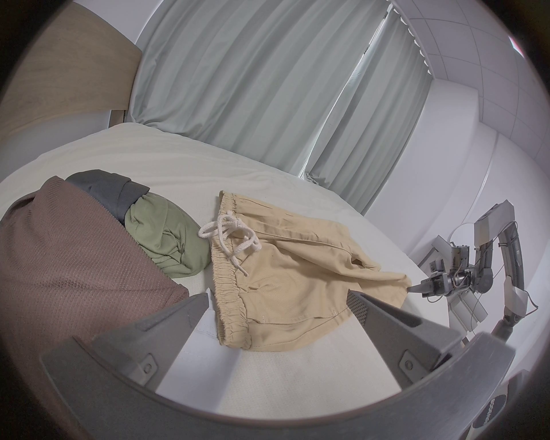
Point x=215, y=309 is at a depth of 13.0 centimetres.
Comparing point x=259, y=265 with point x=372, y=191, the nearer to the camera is point x=259, y=265.
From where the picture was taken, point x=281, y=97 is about 87.7 centimetres away.
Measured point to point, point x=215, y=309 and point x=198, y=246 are 8.2 centimetres apart.
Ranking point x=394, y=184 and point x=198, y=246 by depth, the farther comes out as point x=394, y=184.
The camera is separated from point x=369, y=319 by 6.4 centimetres.
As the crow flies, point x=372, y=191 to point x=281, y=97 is 166.1 centimetres.
